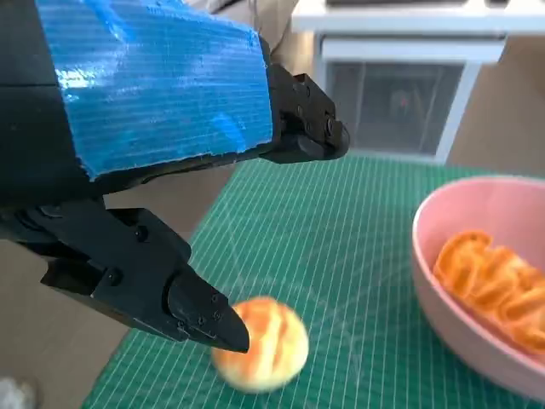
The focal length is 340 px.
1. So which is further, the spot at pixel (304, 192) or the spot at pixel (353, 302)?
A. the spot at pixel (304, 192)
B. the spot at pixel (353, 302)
A. the spot at pixel (304, 192)
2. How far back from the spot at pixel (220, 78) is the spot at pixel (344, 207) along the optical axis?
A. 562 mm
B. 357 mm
B. 357 mm
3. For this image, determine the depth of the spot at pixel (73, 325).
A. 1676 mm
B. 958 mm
B. 958 mm
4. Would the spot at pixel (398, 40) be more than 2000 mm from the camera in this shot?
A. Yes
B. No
B. No
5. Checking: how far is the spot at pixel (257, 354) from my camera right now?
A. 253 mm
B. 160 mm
A. 253 mm
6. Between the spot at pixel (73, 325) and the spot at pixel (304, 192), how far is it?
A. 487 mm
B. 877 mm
B. 877 mm
